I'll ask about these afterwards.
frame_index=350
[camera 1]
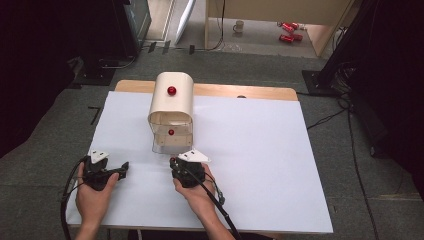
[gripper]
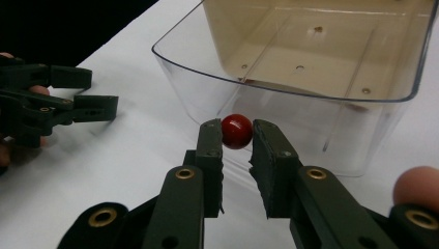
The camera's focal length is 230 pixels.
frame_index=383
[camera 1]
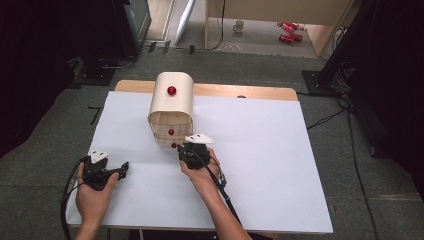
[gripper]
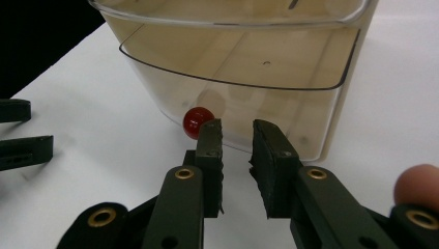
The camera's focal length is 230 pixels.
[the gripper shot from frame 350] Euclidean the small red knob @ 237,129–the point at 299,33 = 15.7 cm
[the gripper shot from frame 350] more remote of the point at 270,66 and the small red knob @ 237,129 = the point at 270,66
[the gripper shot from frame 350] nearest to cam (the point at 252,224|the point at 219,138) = the point at 219,138
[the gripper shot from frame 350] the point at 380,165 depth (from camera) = 13.6 cm
